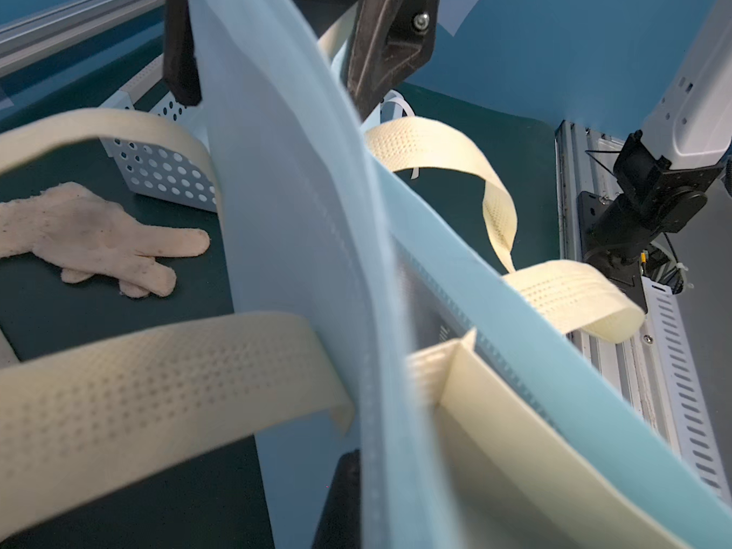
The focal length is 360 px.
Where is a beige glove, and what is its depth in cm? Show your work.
Position in the image: (73, 228)
Opposite edges: (81, 280), (102, 198)
Size in the image = sqrt((102 - 81)^2 + (280 - 198)^2) = 85 px
Physical size: about 8.2 cm
Distance from the camera = focal length * physical size / size in the image = 360 * 8.2 / 85 = 34.7 cm
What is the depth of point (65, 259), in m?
0.326
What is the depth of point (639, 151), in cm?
40.6
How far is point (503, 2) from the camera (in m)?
0.597
